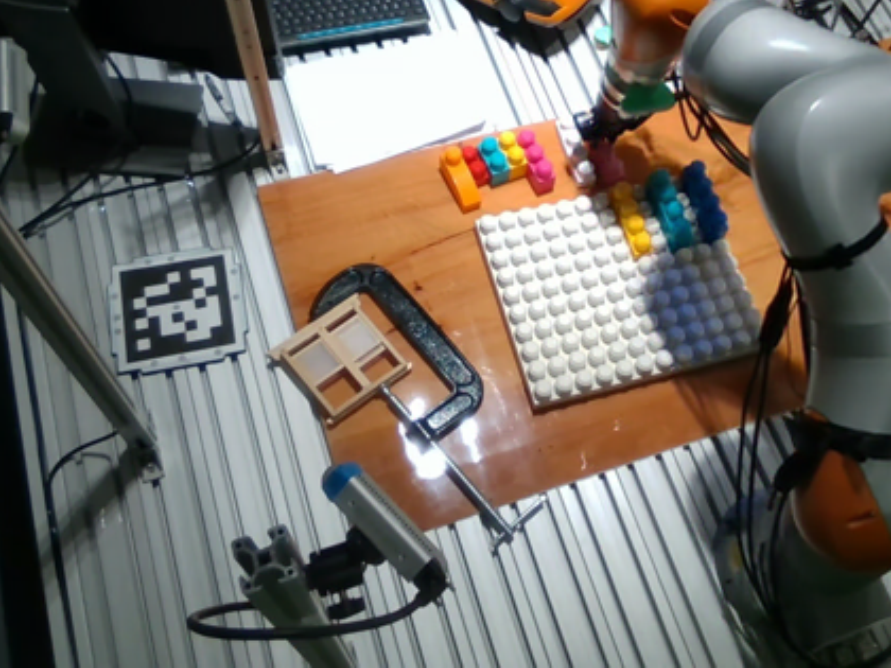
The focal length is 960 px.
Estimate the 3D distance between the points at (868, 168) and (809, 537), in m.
0.373
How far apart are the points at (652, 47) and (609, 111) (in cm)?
21.3
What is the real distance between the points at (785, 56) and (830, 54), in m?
0.045
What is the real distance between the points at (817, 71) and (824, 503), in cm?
44.3
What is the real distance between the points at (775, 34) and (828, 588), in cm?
58.0
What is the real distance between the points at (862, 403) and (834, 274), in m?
0.131
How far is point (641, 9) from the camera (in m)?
1.184
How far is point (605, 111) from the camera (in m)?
1.452
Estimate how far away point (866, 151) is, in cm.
88.7
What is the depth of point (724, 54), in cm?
104.1
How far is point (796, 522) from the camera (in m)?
0.982
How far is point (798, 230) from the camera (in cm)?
92.1
